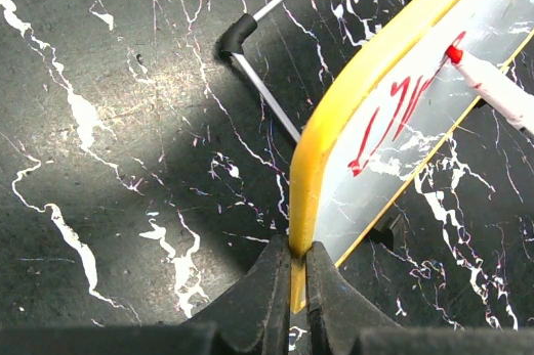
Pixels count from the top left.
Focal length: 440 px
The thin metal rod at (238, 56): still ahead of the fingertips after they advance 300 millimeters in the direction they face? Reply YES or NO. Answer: NO
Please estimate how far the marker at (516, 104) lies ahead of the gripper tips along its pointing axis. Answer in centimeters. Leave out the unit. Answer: 1.8
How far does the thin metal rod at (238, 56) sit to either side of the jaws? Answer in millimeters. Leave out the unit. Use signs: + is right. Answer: -36
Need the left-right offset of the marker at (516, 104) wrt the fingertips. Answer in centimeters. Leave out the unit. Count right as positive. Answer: 6.3
